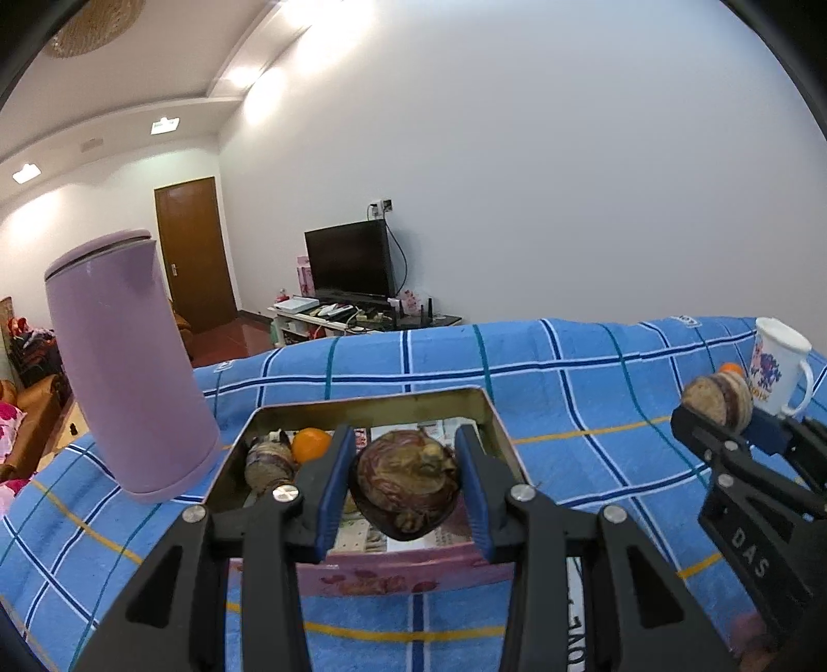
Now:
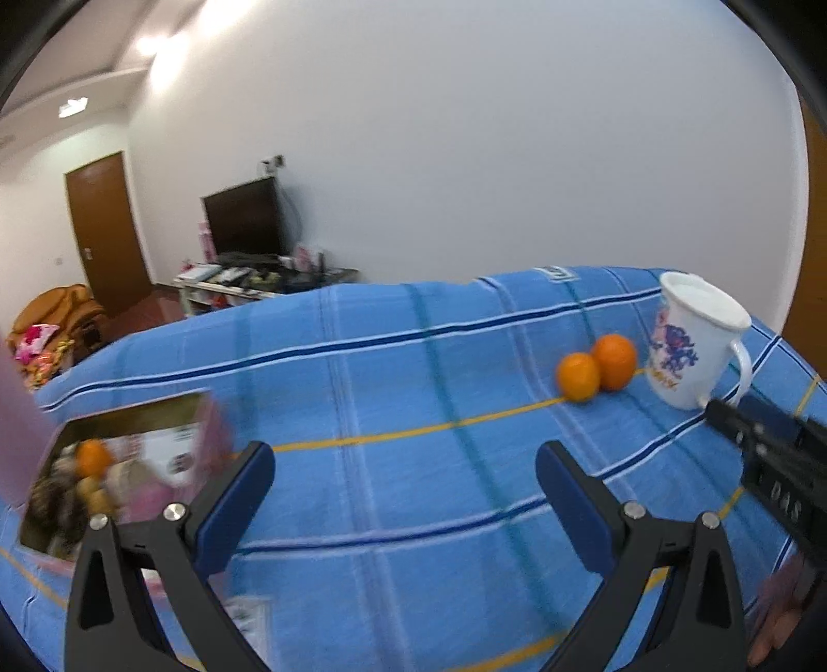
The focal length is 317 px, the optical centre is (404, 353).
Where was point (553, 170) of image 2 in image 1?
[646, 229]
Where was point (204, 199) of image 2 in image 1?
[306, 234]
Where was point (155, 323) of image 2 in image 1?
[240, 346]
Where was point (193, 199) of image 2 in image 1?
[292, 233]
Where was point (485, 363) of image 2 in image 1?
[657, 382]
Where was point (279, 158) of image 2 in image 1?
[388, 202]
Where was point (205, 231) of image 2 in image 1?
[304, 265]
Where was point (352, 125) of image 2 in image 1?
[461, 177]
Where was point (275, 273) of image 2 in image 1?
[380, 313]
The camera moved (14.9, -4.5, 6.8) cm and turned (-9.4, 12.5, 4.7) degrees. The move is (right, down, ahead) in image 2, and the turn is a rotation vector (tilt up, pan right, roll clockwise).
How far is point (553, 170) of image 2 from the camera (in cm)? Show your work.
Match in image 1: (646, 229)
Lens distortion: too large to triangulate
Depth ≈ 87.4 cm
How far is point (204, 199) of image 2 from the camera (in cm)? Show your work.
Match in image 1: (306, 234)
Lens distortion: too large to triangulate
Depth ≈ 161.6 cm
